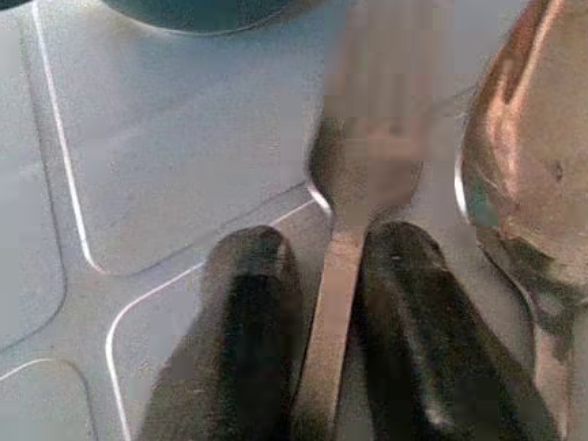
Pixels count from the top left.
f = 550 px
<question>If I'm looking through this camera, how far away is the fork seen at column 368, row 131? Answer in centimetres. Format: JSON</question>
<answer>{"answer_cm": 11.5}</answer>
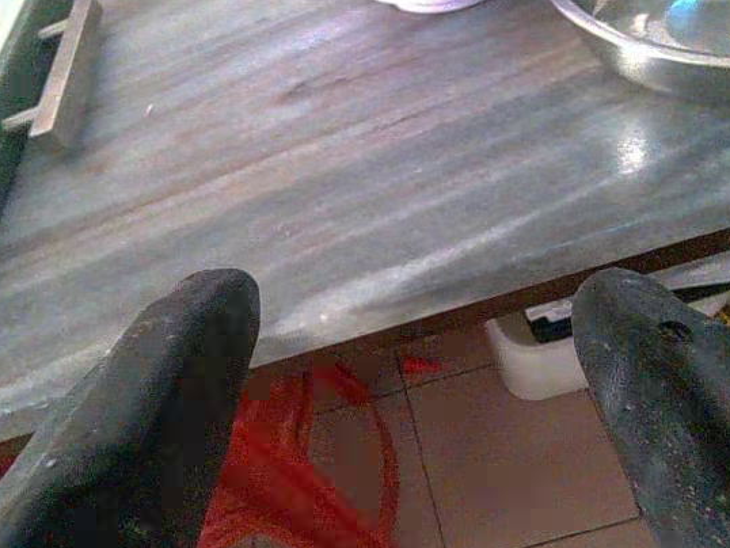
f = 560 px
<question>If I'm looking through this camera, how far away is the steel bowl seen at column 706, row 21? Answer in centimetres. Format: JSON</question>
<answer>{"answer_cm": 19.3}</answer>
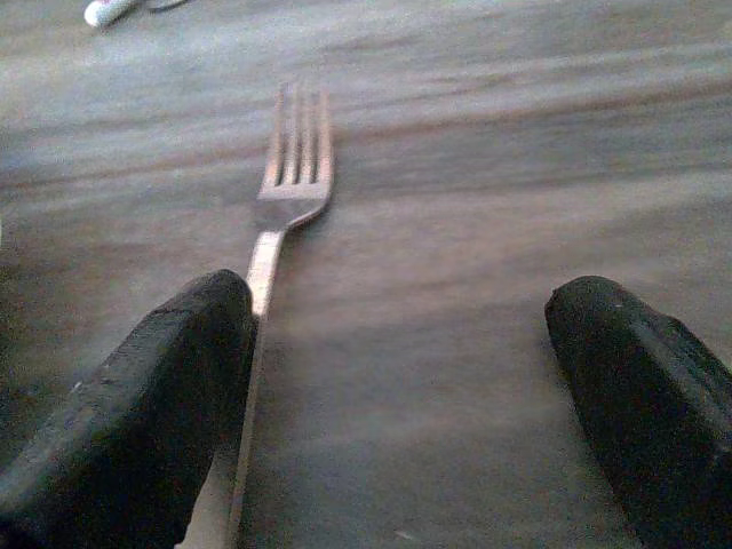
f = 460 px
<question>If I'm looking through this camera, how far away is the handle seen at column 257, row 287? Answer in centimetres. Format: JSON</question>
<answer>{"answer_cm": 11.2}</answer>
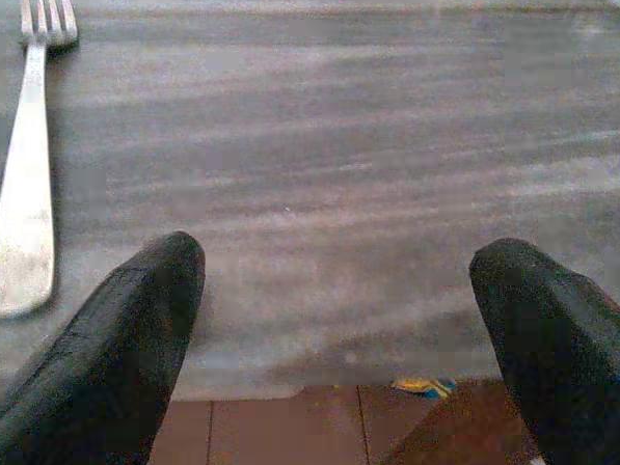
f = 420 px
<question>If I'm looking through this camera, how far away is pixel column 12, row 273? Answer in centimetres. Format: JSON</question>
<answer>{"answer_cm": 9.8}</answer>
